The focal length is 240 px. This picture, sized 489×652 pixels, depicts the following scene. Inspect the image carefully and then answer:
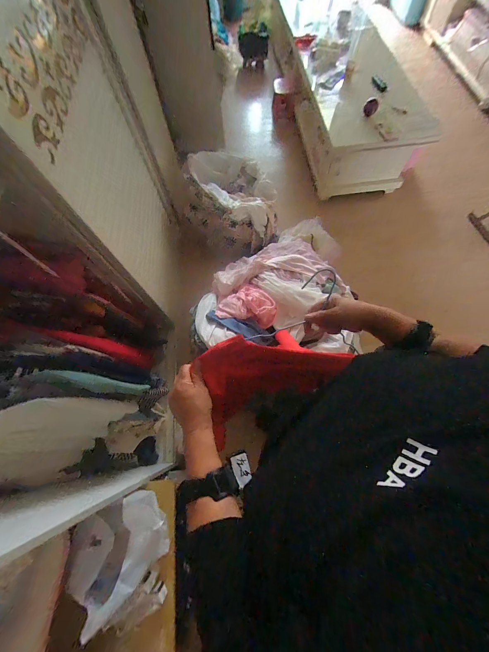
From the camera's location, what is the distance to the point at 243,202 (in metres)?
1.319

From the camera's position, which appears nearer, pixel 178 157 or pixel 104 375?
pixel 104 375

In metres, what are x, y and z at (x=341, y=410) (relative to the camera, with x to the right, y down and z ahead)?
(0.171, 0.150, 0.424)

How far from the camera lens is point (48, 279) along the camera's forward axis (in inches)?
27.85

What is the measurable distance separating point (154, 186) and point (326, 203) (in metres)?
1.310

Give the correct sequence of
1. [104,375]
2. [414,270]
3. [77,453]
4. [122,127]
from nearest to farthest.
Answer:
[104,375] → [77,453] → [122,127] → [414,270]

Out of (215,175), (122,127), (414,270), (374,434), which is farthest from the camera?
(414,270)

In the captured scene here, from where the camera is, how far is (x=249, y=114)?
1870 millimetres

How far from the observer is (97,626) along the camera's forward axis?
573 millimetres

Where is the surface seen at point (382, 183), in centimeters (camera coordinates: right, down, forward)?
(98.8, -102.1, 171.4)

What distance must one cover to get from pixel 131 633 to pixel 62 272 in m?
1.079

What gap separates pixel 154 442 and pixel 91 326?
2.112ft

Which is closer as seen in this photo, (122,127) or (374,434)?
(374,434)

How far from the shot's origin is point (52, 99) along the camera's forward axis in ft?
1.931

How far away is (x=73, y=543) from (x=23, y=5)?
1312mm

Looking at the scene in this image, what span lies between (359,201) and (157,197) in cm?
147.4

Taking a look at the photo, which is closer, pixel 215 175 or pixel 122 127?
pixel 122 127

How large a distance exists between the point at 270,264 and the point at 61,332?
0.792 m

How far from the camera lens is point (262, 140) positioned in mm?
1843

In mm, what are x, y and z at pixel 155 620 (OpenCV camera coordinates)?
(-272, 901, 732)

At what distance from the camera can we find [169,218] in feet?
4.611

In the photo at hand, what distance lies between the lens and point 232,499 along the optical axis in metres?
0.319

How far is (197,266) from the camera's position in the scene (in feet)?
5.294
